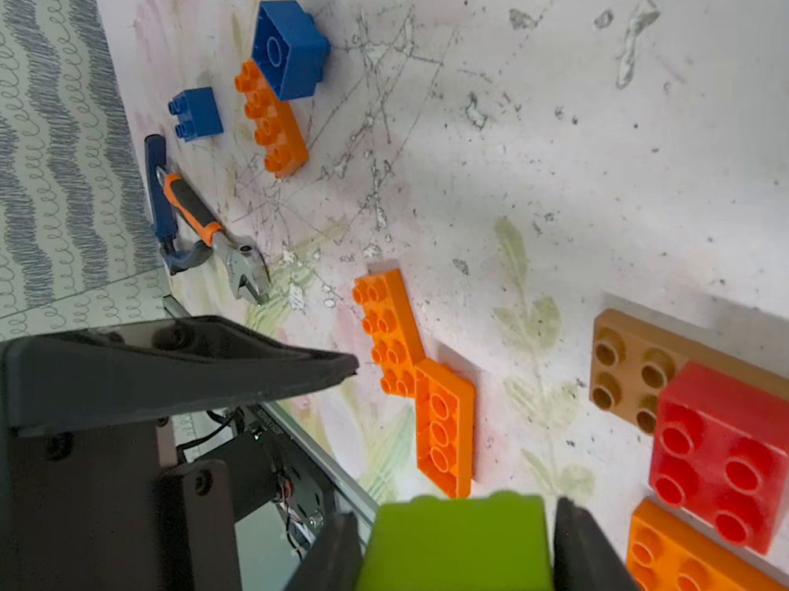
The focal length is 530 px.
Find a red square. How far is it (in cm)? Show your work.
Position in the image: (729, 437)
Endpoints: (697, 516), (751, 386)
Apparent size = √((751 − 697)² + (516 − 386)²) = 141 px
Physical size ≈ 3.6 cm
Depth = focal length × physical size / apparent size = 530 × 3.6 / 141 = 13.5 cm
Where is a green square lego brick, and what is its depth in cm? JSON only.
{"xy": [456, 578], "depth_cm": 8.3}
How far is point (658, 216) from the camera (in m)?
0.160
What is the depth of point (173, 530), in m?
0.166
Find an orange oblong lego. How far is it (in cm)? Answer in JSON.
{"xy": [278, 136], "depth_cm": 30.5}
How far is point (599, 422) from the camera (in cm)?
20.0
